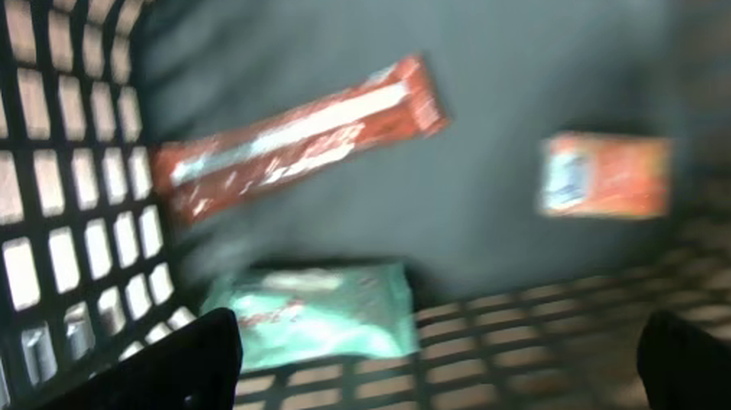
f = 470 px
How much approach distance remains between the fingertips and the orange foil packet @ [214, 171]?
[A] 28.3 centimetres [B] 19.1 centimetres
B
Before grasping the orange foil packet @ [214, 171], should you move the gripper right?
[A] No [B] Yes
A
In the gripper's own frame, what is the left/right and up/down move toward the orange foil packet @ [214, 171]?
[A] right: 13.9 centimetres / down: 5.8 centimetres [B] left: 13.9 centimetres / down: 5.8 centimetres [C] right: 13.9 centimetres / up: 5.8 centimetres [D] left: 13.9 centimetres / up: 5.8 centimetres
B
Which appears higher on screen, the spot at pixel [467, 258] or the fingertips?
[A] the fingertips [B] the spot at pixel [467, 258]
B
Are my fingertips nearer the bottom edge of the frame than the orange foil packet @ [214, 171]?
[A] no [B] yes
B
